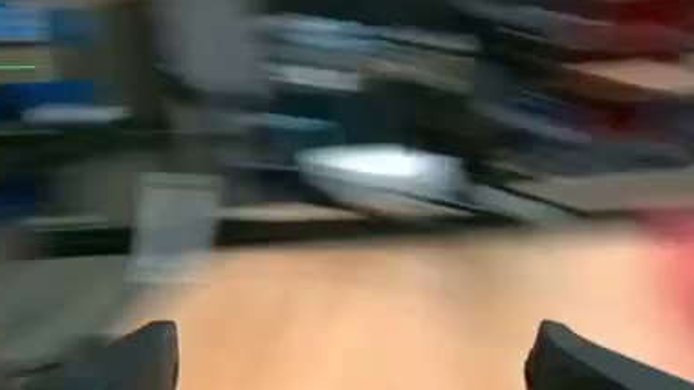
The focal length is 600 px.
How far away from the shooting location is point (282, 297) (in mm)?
584

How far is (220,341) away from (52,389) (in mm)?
455

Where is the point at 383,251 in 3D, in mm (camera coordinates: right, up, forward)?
(39, -65, 671)

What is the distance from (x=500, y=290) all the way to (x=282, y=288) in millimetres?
213

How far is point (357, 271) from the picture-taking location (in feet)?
2.054

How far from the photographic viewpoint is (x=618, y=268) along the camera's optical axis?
1.865 ft

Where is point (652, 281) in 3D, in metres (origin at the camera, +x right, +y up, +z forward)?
(0.267, -0.077, 0.537)

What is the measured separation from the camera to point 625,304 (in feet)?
1.648

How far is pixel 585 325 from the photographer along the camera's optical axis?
476 millimetres

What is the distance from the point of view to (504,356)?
17.54 inches

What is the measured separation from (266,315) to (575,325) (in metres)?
0.266

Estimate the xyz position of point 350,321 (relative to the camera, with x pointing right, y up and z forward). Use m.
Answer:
(0.002, -0.112, 0.519)

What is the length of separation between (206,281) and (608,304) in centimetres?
39.9

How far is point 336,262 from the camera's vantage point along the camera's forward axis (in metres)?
0.655

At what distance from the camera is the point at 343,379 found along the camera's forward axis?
434 millimetres

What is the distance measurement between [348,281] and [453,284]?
10.4 cm

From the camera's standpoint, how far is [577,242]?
636 millimetres
